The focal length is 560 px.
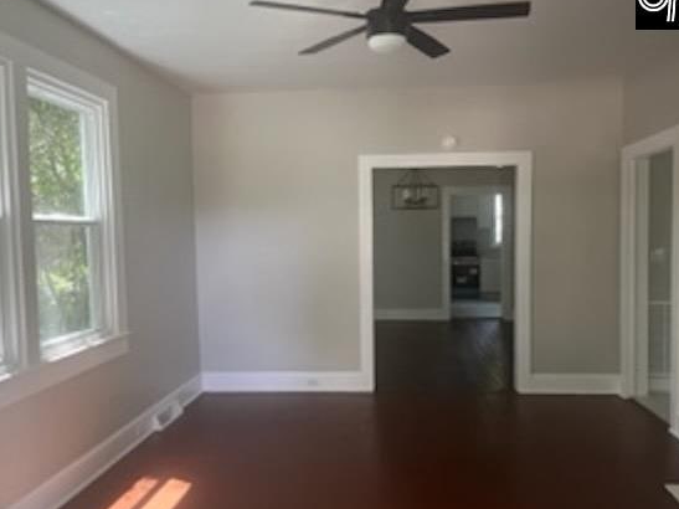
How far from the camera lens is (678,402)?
3.67m

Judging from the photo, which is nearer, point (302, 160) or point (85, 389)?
point (85, 389)

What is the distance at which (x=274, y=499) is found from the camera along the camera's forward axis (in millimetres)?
2957

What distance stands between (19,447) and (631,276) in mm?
4341

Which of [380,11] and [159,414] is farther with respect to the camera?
[159,414]

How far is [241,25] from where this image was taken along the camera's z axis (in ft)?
10.8

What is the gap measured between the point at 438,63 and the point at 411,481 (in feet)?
9.28

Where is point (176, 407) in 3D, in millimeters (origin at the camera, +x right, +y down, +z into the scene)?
(-1261, 1192, 4378)

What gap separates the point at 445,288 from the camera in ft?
28.7

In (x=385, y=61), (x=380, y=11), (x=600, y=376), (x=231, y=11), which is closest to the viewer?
(x=380, y=11)

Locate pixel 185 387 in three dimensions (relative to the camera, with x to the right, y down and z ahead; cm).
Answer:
(-128, 112, 471)

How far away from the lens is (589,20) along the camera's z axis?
10.4ft

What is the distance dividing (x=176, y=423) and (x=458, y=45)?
3.33m

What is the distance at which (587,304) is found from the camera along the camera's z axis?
4693mm

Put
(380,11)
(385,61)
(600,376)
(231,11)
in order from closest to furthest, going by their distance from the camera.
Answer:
(380,11), (231,11), (385,61), (600,376)

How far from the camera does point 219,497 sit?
9.83 ft

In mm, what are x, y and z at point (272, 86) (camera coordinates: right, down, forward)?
(-551, -1386, 4671)

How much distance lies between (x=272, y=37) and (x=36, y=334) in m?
2.16

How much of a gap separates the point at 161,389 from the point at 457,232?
9.42 m

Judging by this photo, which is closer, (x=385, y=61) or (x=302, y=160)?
(x=385, y=61)

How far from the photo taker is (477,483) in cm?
308

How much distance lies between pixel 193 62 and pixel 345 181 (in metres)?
1.58

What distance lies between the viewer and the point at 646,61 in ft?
12.9
